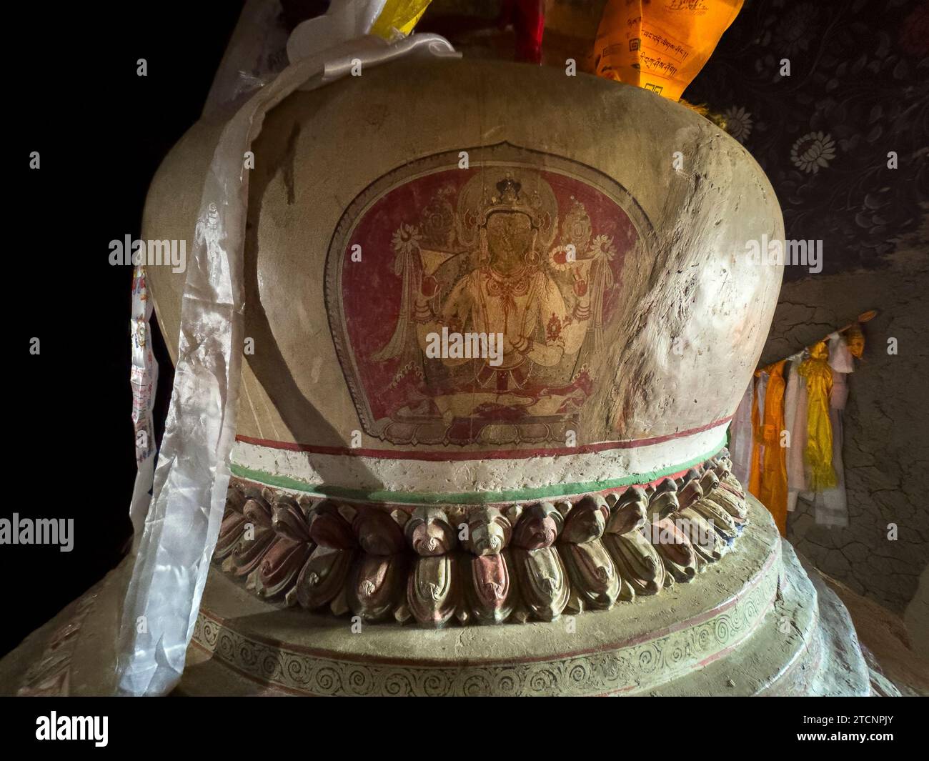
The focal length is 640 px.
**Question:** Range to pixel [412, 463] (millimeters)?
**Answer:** 998 mm

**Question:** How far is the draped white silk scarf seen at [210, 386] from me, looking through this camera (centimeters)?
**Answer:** 96.8 cm

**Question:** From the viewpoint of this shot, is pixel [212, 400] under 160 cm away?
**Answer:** Yes

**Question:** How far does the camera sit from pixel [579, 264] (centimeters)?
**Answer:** 93.8 cm

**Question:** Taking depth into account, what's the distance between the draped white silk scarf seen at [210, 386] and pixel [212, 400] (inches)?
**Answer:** 0.9 in

